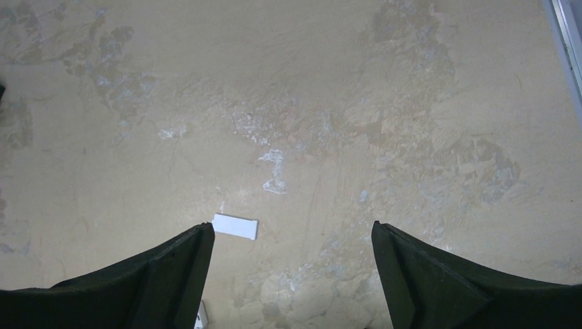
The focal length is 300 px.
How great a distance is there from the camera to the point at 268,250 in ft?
1.293

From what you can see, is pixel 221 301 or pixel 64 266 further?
pixel 64 266

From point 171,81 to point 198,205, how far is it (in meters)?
0.179

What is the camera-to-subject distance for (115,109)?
1.421 ft

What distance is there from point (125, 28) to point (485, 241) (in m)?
0.558

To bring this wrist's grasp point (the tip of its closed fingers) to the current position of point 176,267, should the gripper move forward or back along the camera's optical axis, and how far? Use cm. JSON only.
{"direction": "back", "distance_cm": 4.8}

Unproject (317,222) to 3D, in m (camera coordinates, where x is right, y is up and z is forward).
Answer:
(0.027, -0.069, 0.382)

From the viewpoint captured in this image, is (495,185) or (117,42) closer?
(495,185)

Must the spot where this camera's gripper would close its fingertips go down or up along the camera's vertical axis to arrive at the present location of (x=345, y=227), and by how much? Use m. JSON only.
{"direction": "down", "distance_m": 0.047}

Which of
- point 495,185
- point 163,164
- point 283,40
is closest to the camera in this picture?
point 495,185

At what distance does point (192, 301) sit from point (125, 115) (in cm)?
39.9

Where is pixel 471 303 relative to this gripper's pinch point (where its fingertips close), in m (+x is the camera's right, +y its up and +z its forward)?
(0.041, -0.004, -0.082)

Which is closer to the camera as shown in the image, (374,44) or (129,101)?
(374,44)

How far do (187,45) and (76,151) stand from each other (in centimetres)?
23.5

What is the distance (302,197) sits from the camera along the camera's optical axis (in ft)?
1.261

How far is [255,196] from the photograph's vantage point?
39.6 centimetres

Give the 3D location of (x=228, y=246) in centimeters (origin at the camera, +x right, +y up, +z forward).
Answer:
(-9.2, -10.5, 40.4)

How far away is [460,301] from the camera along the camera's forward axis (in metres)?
0.070

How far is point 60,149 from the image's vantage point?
45.2cm

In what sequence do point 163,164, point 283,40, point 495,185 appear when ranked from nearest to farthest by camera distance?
point 495,185 < point 283,40 < point 163,164

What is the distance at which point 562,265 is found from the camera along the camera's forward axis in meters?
0.332

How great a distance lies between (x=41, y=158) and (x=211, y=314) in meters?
0.359

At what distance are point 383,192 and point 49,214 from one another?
0.503m

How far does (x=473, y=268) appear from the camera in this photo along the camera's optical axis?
3.20 inches

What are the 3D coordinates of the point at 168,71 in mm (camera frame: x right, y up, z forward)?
(-180, 137, 417)

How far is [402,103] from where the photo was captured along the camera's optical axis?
1.181 ft

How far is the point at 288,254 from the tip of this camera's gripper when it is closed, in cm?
25.6
